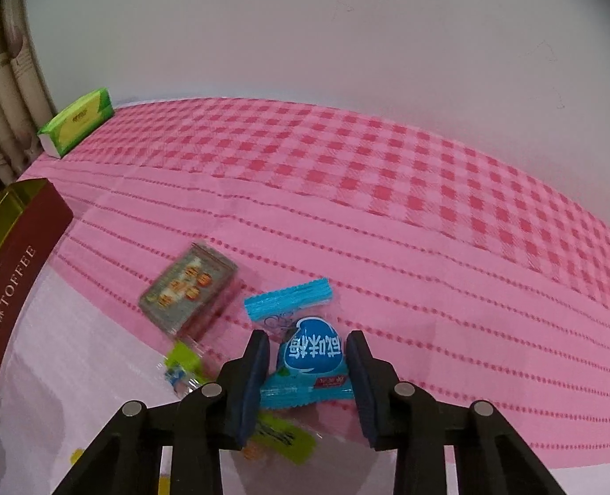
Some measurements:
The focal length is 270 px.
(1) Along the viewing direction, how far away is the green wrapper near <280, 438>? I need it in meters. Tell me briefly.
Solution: 0.090 m from the camera.
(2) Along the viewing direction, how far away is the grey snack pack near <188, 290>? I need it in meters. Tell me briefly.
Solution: 0.117 m from the camera.
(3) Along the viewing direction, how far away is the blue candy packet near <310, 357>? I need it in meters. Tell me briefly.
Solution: 0.099 m from the camera.
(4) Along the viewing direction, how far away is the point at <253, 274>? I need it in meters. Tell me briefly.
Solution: 0.149 m from the camera.
